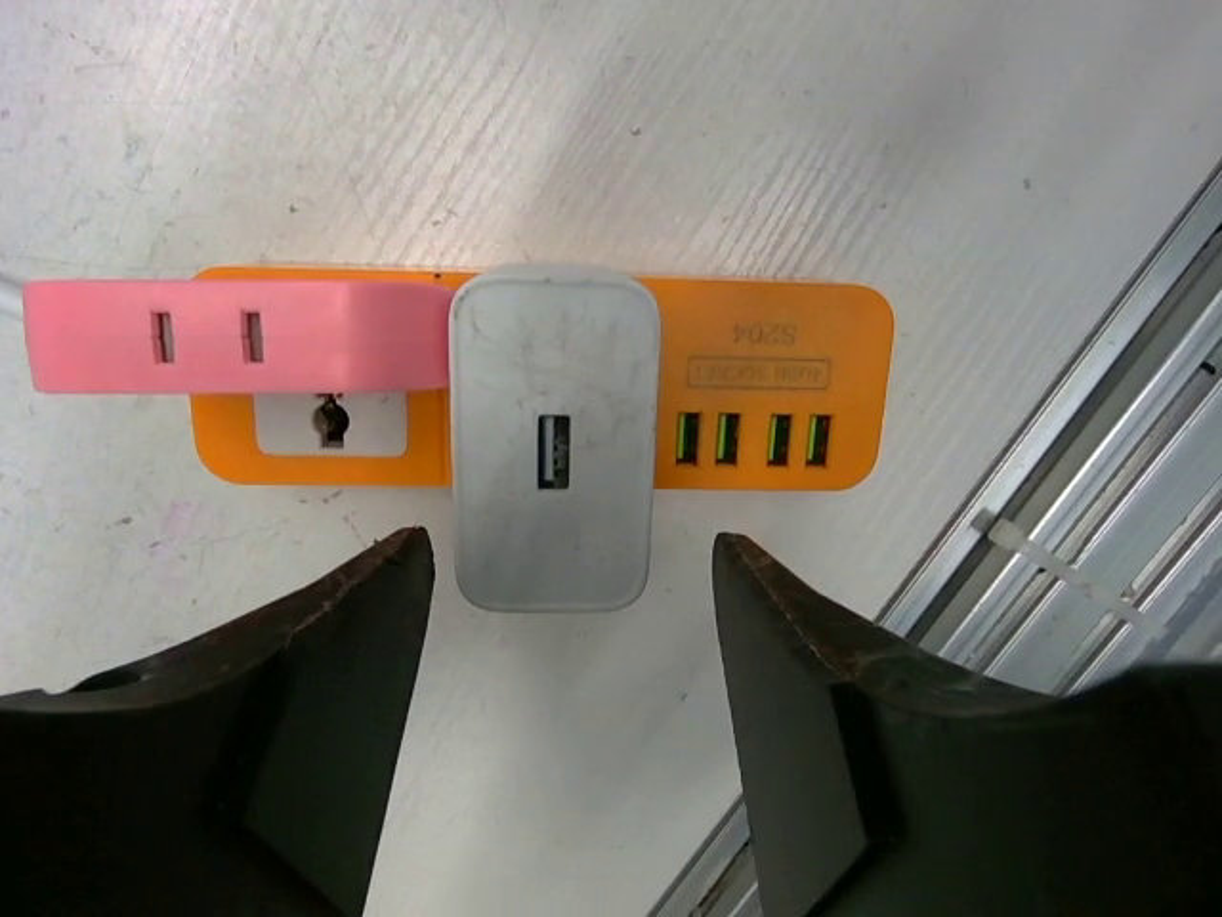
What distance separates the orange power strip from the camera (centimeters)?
17.1 cm
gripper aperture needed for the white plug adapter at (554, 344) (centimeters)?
3.1 cm
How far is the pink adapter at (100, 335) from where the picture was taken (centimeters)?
10.6 cm
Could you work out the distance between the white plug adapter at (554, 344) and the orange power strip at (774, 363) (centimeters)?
7.6 cm
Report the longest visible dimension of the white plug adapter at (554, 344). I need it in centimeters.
5.4 cm
